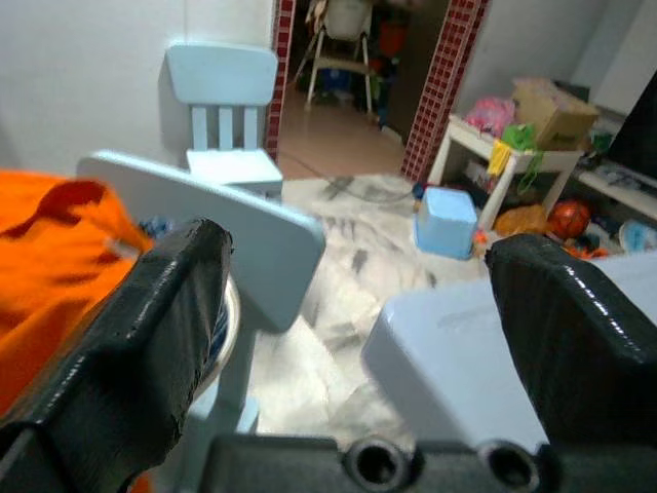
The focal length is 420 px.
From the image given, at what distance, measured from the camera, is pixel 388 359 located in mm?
231

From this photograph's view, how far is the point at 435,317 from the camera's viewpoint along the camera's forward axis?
0.238 m

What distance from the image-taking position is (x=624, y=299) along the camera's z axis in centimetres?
7.0

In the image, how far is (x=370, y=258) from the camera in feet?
5.172

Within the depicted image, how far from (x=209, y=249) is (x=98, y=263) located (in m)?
0.298

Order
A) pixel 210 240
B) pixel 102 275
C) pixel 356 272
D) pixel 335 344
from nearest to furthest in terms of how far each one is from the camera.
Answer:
pixel 210 240
pixel 102 275
pixel 335 344
pixel 356 272

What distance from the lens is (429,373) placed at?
0.209m

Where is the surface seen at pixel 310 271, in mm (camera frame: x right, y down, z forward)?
(-21, 34, 512)

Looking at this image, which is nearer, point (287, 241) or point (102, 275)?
point (102, 275)

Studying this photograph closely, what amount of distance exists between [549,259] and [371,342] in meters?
0.175

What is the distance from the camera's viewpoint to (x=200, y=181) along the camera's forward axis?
0.521 metres

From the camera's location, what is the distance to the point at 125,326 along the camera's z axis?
0.199 ft

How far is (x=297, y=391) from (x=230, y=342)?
2.241 feet

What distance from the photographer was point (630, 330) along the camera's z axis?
6.4 cm

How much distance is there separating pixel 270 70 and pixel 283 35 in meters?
0.136

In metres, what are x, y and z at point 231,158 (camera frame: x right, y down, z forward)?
(-0.331, -0.293, 1.441)

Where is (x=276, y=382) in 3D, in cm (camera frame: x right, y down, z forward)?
(-12.8, 35.1, 105.8)

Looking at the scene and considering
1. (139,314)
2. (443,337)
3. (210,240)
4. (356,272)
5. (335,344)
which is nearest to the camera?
(139,314)

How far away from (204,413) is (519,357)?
2.178 ft

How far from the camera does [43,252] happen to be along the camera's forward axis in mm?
326

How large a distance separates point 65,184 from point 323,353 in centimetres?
87.9

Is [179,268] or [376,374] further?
[376,374]

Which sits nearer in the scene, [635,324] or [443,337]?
[635,324]
